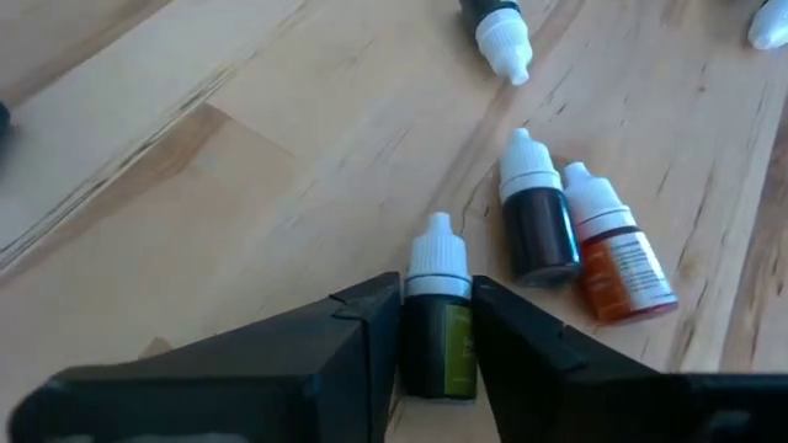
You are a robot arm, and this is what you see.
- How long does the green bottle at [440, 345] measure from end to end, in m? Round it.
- 0.05 metres
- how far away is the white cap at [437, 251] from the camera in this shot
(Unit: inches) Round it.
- 4 inches
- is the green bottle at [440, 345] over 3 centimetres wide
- No
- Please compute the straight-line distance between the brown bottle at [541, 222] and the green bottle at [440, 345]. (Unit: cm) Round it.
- 4 centimetres
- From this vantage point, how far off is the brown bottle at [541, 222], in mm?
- 101 millimetres
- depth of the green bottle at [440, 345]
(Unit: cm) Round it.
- 9 centimetres
